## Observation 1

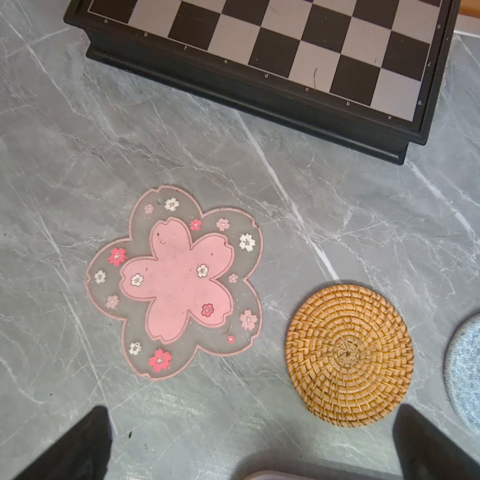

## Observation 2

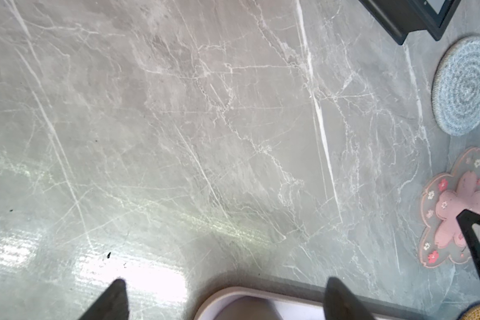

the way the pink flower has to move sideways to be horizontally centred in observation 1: right.
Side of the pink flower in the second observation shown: right.
